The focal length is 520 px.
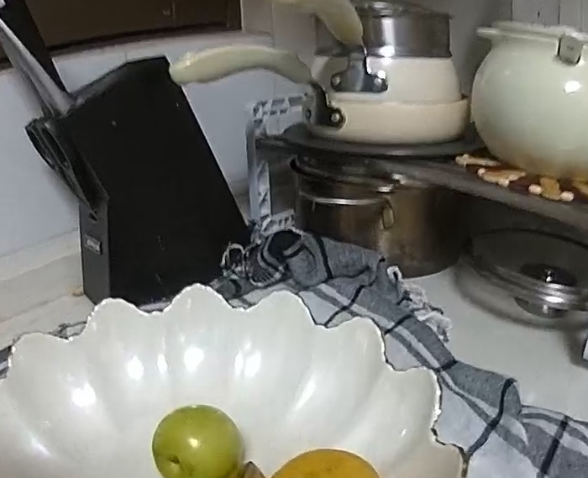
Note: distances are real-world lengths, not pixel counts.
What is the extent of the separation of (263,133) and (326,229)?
0.137 metres

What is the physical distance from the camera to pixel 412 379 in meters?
0.263

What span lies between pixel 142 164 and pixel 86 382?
0.200m

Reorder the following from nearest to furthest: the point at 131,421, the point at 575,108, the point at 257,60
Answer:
the point at 131,421
the point at 575,108
the point at 257,60

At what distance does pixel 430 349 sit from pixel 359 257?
131mm

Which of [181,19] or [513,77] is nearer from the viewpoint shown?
[513,77]

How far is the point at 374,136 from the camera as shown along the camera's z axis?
0.479m

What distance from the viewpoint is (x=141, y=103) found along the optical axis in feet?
1.387

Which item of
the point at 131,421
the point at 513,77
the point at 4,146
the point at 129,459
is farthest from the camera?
the point at 4,146

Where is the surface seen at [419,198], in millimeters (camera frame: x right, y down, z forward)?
(118, -41, 485)

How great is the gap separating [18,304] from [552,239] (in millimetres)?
568

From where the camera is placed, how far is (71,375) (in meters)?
0.313

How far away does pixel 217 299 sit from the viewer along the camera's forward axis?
1.152ft

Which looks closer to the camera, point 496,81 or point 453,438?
point 453,438

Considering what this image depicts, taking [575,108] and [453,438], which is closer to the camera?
[453,438]

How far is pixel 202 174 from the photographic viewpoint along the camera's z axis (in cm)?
47.8

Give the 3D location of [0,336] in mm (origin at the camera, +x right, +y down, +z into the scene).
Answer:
(-292, 80, 451)

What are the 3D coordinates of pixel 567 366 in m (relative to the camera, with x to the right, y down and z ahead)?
(0.224, 0.093, 0.372)

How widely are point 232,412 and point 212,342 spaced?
50 mm

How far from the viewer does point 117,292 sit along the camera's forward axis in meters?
0.455

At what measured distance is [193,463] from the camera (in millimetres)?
242

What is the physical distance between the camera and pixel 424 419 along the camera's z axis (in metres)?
0.240

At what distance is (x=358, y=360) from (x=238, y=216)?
25.7 cm
